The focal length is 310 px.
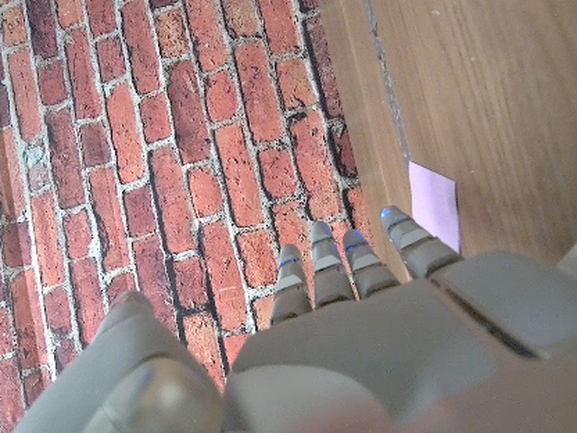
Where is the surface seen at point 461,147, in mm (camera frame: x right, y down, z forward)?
(97, -35, 181)

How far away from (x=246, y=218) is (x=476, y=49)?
440mm

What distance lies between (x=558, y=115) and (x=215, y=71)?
1.865 feet

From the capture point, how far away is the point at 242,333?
53.2cm

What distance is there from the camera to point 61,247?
581 millimetres

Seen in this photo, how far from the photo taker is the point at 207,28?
0.595 meters

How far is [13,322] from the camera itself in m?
0.570

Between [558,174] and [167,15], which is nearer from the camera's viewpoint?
[558,174]

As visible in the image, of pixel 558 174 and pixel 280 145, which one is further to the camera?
pixel 280 145

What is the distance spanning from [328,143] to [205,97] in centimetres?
24.2

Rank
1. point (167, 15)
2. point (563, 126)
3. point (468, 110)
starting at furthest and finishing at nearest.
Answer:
1. point (167, 15)
2. point (468, 110)
3. point (563, 126)

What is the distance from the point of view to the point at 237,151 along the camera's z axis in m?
0.564

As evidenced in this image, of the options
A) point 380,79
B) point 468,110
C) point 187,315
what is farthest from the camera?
point 187,315

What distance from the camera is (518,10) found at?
12.1 centimetres

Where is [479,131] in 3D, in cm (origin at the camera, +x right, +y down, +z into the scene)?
(9.5, -3.9, 16.2)

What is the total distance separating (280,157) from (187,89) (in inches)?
8.59

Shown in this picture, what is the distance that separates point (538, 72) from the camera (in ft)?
0.386

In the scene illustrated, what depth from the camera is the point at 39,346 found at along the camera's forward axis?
0.567 meters

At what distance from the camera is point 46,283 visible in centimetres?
57.7

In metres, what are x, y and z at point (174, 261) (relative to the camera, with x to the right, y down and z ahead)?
(-0.213, 0.077, 0.555)

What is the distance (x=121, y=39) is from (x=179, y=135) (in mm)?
226

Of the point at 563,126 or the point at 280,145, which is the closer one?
the point at 563,126

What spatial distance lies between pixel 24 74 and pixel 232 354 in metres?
0.683
